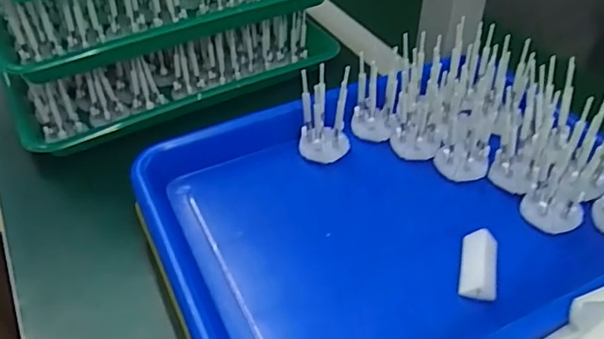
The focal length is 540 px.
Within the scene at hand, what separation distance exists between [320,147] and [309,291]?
12.1 centimetres

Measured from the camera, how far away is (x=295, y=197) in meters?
0.41

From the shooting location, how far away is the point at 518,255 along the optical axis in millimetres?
359

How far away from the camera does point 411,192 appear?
0.40m

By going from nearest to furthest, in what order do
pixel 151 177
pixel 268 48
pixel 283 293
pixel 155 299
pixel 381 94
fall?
pixel 283 293, pixel 151 177, pixel 381 94, pixel 268 48, pixel 155 299

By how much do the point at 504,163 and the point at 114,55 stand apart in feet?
1.08

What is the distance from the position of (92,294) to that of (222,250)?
0.35m

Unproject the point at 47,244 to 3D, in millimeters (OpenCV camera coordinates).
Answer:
(-290, 86, 617)

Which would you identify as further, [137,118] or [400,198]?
[137,118]

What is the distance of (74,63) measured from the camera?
1.483 feet

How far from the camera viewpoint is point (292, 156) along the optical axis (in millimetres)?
432

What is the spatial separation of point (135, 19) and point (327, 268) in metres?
0.29

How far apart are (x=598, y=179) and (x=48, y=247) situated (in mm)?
559

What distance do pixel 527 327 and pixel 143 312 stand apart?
49.5cm

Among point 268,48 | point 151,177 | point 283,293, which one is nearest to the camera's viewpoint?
point 283,293

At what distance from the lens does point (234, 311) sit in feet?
1.09

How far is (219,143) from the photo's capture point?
1.391 feet

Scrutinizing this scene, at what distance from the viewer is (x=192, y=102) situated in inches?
20.77

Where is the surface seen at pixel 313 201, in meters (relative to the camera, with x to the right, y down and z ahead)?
(0.009, 0.023, 0.402)

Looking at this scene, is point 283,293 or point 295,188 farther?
point 295,188

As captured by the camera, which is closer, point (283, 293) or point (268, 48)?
point (283, 293)

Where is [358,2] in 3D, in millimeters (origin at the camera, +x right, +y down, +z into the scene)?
(145, -432, 1402)

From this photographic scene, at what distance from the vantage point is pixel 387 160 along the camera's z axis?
427mm
